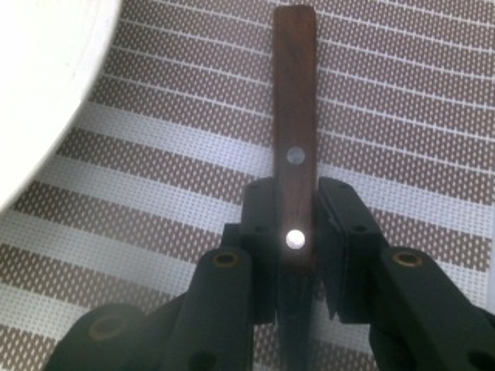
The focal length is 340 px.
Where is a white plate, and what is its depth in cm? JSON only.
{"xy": [23, 47], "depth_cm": 10.8}
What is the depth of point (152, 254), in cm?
10.9
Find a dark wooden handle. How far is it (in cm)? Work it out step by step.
Position in the image: (294, 34)
Edge pixels: (274, 139), (316, 139)
Size in the image = 316 - 274 = 42 px
Real size ≈ 1.1 cm
Distance = focal length · real size / size in the image = 340 · 1.1 / 42 = 8.9 cm
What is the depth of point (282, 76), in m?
0.090
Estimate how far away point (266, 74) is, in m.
0.127
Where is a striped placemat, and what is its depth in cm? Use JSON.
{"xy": [101, 238], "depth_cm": 11.0}
